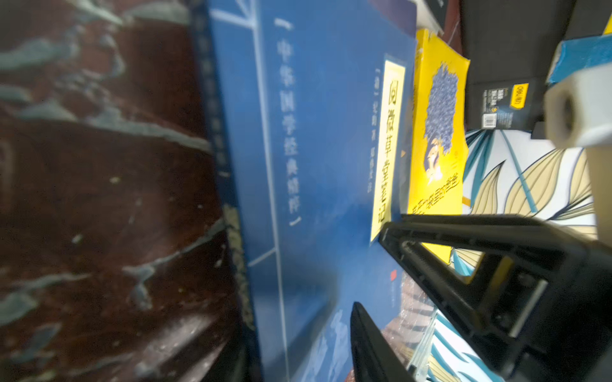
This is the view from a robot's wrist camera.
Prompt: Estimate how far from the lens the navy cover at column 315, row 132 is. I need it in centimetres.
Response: 7.1 cm

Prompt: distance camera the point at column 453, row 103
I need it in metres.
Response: 0.254 m

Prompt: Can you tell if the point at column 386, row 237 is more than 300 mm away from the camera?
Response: No

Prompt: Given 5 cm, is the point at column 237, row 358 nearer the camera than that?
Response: No

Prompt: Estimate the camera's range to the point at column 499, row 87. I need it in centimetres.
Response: 34.9 cm

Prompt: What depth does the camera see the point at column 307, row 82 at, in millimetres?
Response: 64 mm

